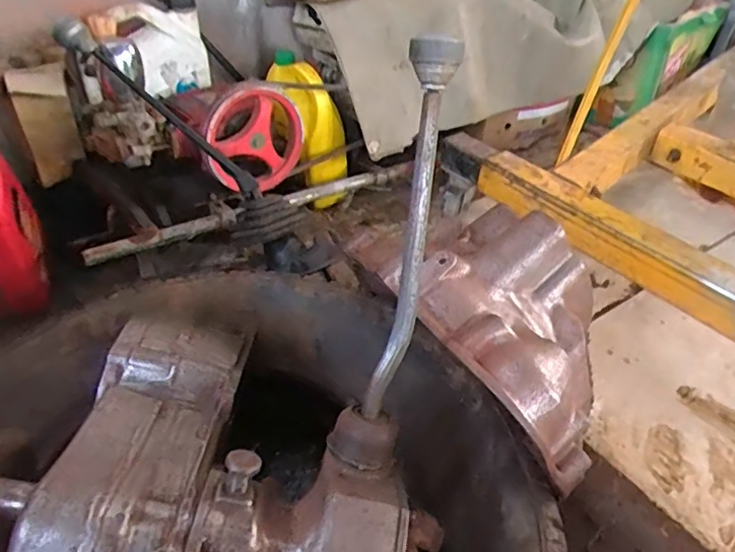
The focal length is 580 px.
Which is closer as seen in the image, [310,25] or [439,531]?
[439,531]

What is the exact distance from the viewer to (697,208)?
1303mm

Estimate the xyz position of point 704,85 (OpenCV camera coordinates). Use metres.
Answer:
(0.825, -0.466, 1.411)

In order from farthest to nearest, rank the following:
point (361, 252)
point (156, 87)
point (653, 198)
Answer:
point (653, 198) → point (156, 87) → point (361, 252)

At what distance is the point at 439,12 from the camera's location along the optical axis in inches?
44.54

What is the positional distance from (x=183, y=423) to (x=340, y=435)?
5.91 inches

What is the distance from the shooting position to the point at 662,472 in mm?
808

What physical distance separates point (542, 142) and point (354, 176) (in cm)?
60.1

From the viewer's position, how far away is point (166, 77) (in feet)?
3.756

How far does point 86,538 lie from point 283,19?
1.125m

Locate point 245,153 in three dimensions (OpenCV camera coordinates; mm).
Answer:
(-221, -221, 1039)

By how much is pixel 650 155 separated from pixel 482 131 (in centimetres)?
38.7

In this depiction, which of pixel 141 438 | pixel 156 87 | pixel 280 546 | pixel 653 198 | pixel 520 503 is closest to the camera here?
pixel 280 546

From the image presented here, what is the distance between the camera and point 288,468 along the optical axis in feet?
2.571

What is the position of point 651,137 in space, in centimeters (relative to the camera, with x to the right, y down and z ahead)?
(62.0, -30.3, 125.7)

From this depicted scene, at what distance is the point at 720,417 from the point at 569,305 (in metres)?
0.450

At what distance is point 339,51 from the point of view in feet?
3.631

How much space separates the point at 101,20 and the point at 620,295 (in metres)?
1.052

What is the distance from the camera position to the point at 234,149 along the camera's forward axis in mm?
1006

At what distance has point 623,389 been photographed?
91.9cm

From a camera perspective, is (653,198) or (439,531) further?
(653,198)

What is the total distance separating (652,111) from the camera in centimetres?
131.4
